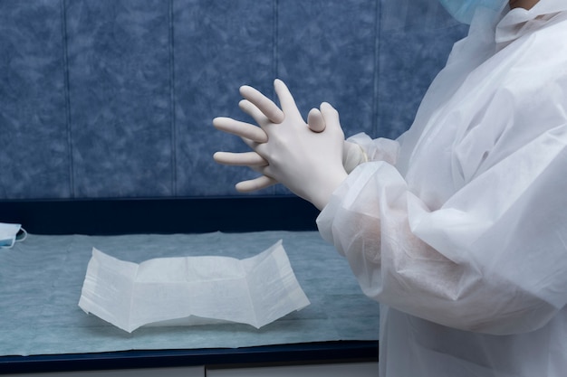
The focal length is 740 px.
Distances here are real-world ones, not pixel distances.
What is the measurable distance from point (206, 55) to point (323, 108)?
81 centimetres

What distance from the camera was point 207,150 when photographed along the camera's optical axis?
195cm

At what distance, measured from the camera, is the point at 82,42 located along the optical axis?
1.85 metres

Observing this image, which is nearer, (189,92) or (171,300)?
(171,300)

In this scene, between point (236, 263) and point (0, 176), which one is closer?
point (236, 263)

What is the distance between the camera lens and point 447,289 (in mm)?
846

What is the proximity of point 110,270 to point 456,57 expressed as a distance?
2.54 feet

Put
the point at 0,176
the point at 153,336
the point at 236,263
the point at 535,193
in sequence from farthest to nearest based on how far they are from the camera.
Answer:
the point at 0,176, the point at 236,263, the point at 153,336, the point at 535,193

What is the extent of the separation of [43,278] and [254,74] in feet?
2.48

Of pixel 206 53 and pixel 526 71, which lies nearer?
pixel 526 71

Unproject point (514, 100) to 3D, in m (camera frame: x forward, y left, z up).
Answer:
(0.82, -0.26, 0.10)

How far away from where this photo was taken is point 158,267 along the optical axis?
1.53m

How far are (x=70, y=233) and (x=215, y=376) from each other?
31.4 inches

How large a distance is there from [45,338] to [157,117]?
0.81 m

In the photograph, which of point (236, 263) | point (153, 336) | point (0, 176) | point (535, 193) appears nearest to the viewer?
point (535, 193)

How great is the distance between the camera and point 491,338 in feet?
3.08

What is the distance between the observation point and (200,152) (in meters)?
1.95

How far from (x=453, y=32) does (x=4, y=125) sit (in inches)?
47.1

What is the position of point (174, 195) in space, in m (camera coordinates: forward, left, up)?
(1.96, 0.29, -0.02)

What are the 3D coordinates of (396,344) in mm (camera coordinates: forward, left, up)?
(1082, -166, -229)

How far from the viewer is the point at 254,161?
1.13 metres

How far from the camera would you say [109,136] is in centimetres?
190

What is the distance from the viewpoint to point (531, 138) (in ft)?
2.63
